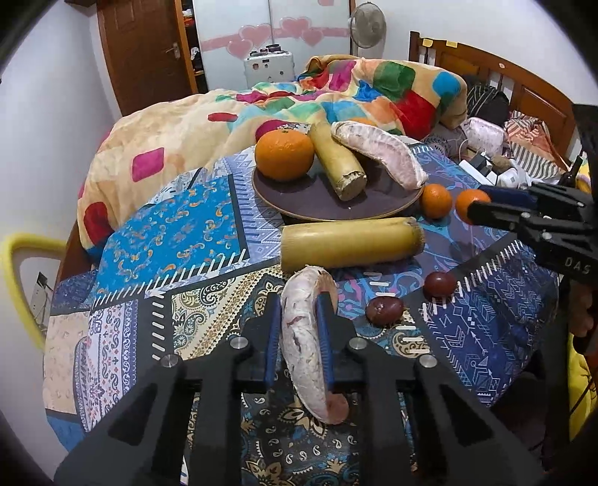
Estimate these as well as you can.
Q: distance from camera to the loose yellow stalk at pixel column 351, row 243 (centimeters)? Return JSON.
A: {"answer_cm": 16.0}
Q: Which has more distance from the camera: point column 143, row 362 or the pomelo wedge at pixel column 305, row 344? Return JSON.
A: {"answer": "point column 143, row 362"}
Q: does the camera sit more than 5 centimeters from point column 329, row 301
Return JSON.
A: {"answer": true}
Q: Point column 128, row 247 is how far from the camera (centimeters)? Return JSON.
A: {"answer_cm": 22.1}
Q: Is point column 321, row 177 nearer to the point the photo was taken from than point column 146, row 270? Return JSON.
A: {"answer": false}
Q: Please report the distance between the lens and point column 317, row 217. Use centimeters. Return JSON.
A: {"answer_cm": 20.1}
